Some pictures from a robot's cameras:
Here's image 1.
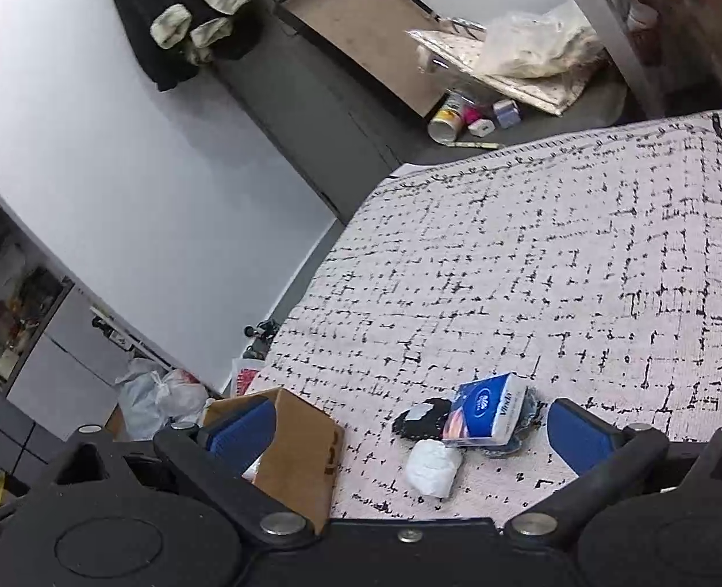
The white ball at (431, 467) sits 31 cm from the camera.
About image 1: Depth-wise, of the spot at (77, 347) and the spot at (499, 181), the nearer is the spot at (499, 181).
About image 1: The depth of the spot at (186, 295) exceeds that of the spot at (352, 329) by 92 cm.
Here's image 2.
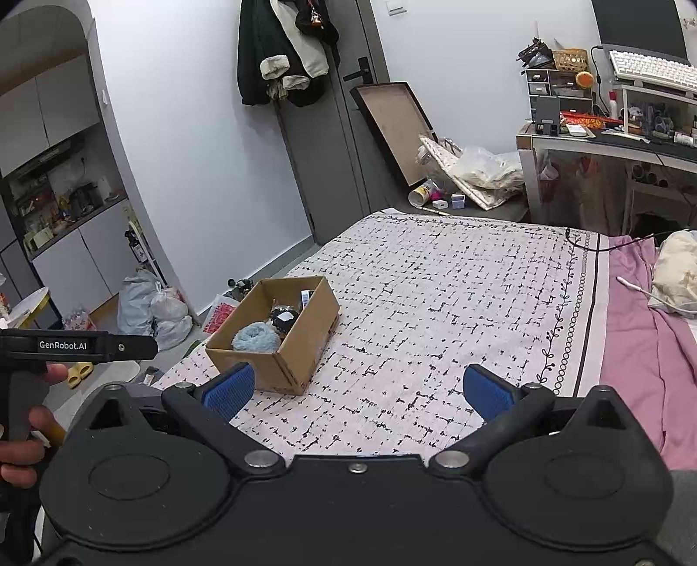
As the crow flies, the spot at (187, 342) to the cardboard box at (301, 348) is 128 cm.
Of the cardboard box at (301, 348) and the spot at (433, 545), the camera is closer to the spot at (433, 545).
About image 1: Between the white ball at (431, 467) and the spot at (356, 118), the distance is 130 cm.
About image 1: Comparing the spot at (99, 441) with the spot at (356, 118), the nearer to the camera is the spot at (99, 441).
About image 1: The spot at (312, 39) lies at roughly 78 cm from the camera.
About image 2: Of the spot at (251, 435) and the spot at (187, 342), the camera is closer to the spot at (251, 435).
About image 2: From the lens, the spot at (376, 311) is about 60 cm away.
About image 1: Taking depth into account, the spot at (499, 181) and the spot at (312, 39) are 52 cm apart.
